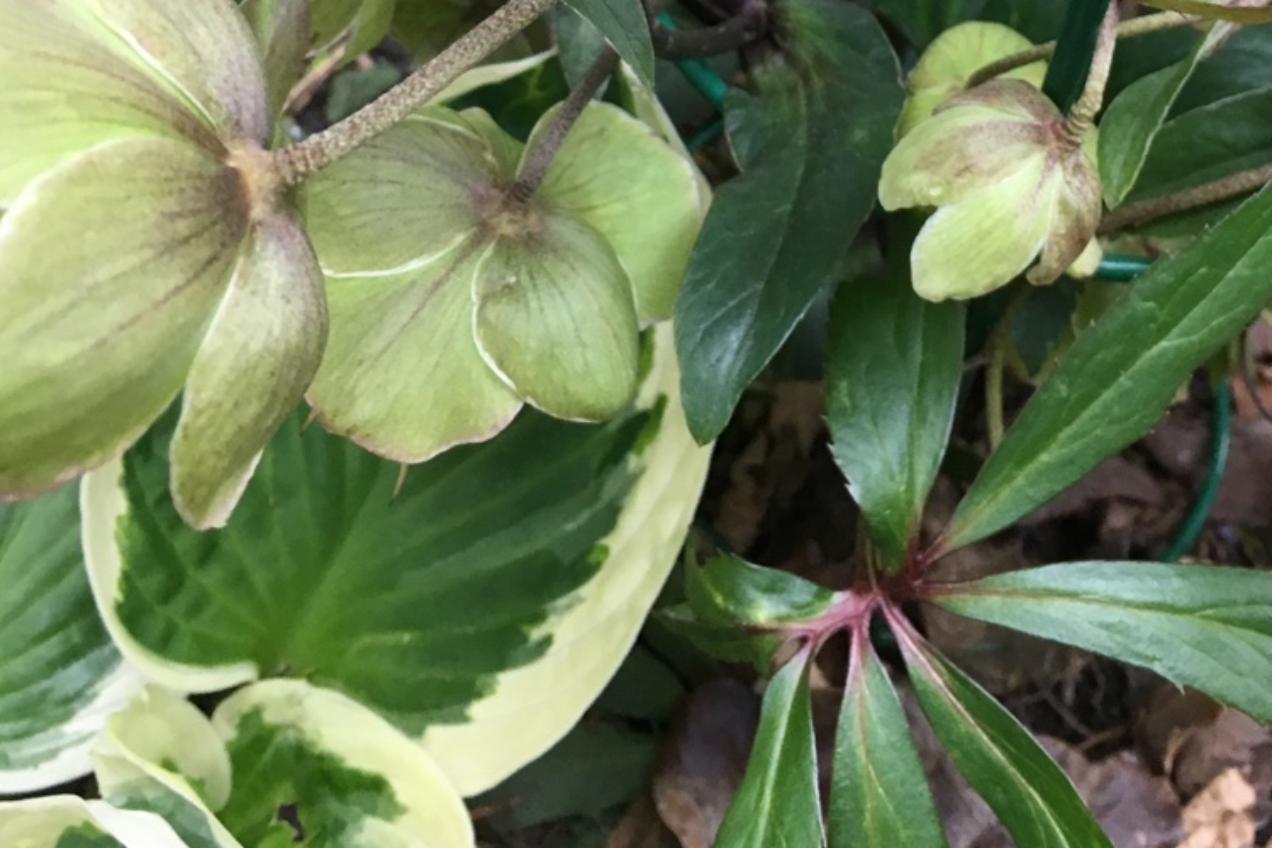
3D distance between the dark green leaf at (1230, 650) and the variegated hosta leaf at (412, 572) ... 0.168 meters.
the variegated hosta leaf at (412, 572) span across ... 0.085 meters.
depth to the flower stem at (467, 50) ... 0.323 meters.
